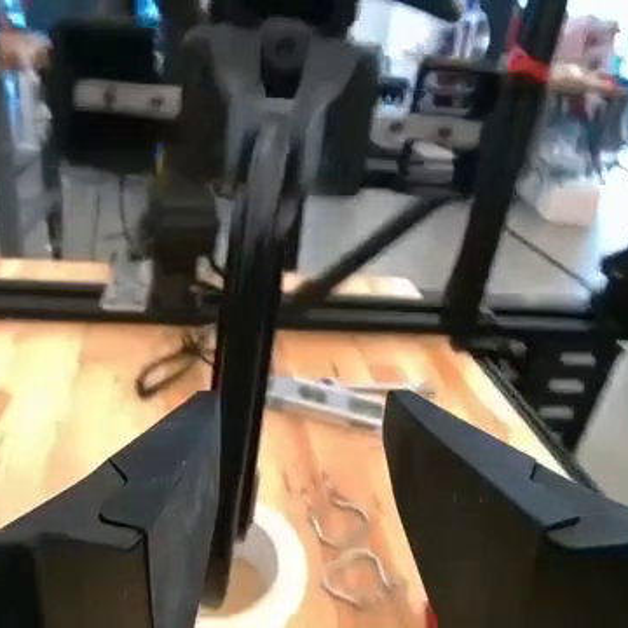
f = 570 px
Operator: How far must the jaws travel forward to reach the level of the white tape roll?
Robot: 197 mm.
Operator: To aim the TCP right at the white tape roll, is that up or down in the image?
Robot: Down.
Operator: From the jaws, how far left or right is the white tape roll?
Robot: 6 mm left.
